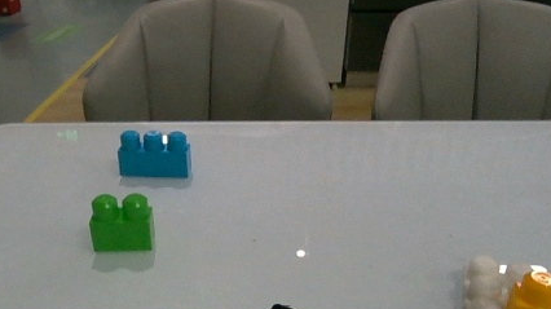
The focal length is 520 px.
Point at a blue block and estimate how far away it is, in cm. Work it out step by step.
Location: (151, 159)
Edges: (118, 153), (189, 155)
Size in the image = √((189 - 118)² + (155 - 153)²) = 71 px
Real size ≈ 9.7 cm
Distance from the camera = focal length × real size / size in the image = 520 × 9.7 / 71 = 71.0 cm
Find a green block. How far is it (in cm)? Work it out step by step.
Location: (123, 228)
Edges: (89, 223), (153, 223)
Size in the image = 153 - 89 = 64 px
Real size ≈ 6.6 cm
Distance from the camera = focal length × real size / size in the image = 520 × 6.6 / 64 = 53.6 cm
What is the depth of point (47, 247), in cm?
57.1
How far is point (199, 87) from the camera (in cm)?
103.7
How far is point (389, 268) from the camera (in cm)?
52.9
